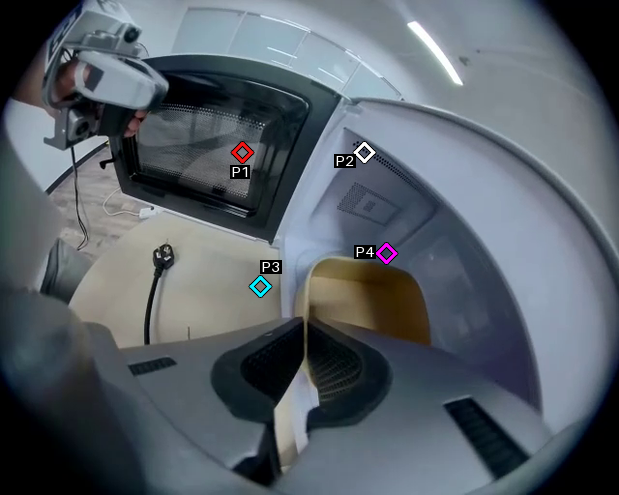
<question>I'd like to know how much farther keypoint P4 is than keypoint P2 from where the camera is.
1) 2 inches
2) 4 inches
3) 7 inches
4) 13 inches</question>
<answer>3</answer>
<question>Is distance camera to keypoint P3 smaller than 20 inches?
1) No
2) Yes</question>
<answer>2</answer>
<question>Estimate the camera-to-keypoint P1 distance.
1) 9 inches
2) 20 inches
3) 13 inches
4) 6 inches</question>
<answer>4</answer>
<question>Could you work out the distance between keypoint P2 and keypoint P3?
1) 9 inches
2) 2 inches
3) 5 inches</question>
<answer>1</answer>
